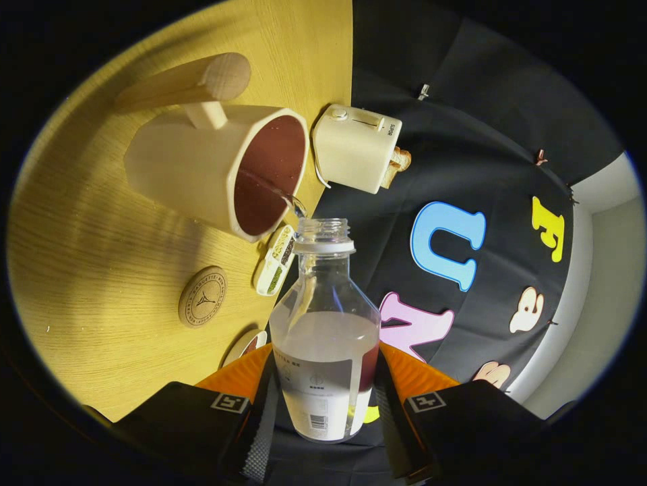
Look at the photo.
Which sits closer to the camera, the cream toaster or the point at (415, 115), in this frame? Not visible? Then just say 'None'.
Answer: the cream toaster
The point at (171, 254) — depth? Don't use digits.
Answer: sixteen centimetres
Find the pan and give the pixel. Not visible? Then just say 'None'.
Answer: None
Which is further off, the point at (389, 398) or the round cork coaster? Not visible? Then just say 'None'.
Answer: the round cork coaster
